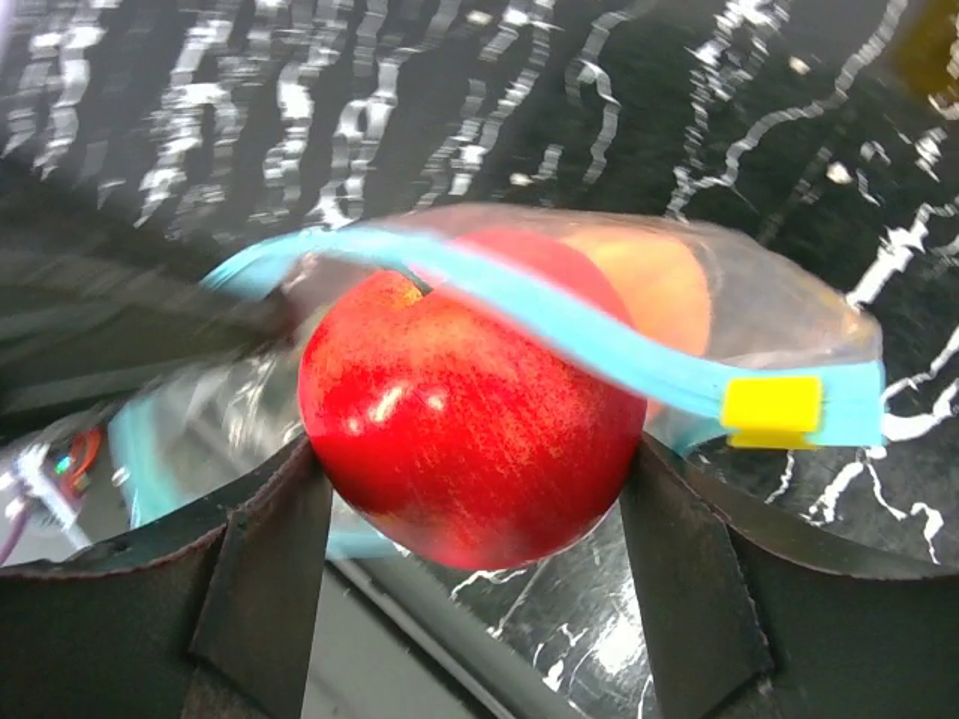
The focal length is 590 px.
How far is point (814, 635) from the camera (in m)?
0.06
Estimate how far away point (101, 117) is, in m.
0.42
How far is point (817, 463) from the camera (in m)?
0.23
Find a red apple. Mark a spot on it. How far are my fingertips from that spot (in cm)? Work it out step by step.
Where the fingertips would meet: pixel (478, 442), depth ≈ 14.9 cm
Red apple: pixel (481, 450), depth ≈ 10.7 cm
Ahead = object depth - fingertip depth = 10.7 - 14.9 = -4.2 cm
Right of the fingertips ≈ 0.1 cm
Down from the fingertips ≈ -0.4 cm
Total distance = √(ahead² + right² + down²) = √((-4.2)² + 0.1² + (-0.4)²) = 4.2 cm
